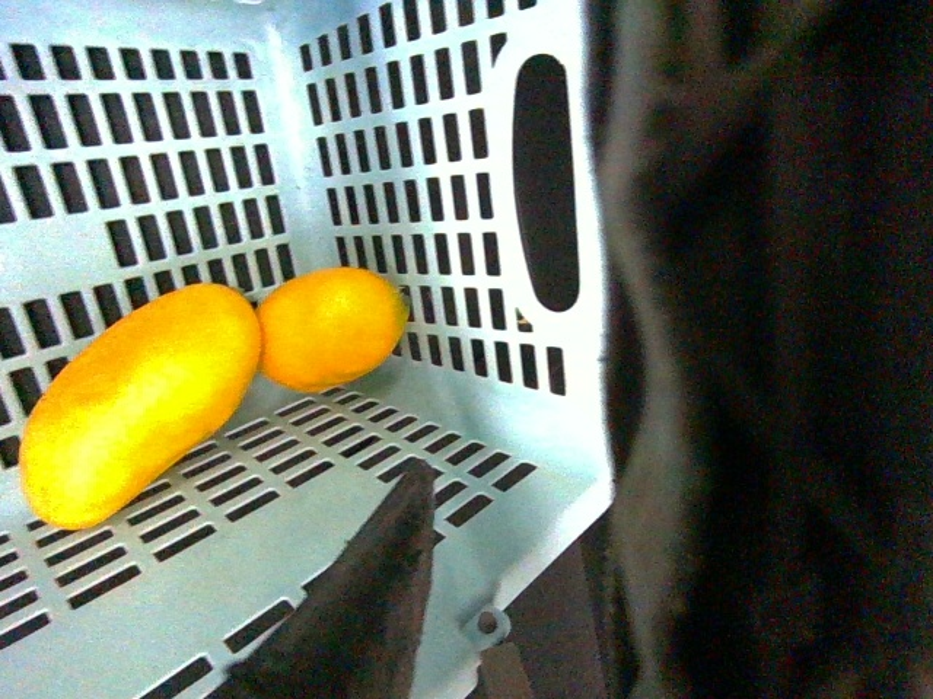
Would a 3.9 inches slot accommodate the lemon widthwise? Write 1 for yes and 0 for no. 1
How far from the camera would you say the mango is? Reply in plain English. Roughly 9.5 inches from the viewpoint.
